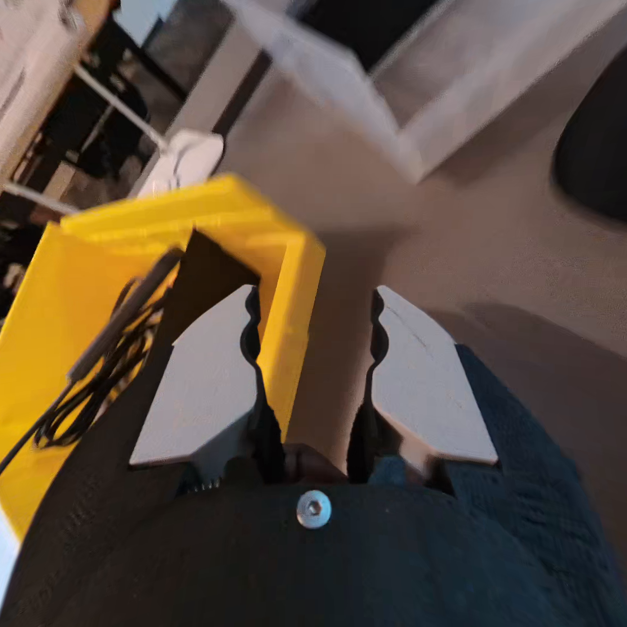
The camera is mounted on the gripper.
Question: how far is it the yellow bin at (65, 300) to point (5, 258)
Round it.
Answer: 1.73 meters

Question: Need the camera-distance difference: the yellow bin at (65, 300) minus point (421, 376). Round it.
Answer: 0.23 meters

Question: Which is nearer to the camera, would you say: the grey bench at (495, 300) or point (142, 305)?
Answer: The grey bench at (495, 300)

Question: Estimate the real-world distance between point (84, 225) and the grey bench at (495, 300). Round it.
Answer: 0.34 meters

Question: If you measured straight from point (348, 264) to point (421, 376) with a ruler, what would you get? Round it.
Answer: 0.15 meters

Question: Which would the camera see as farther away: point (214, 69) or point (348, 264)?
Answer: Point (214, 69)

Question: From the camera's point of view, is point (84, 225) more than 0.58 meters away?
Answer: Nope

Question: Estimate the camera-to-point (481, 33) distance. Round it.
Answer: 0.22 meters

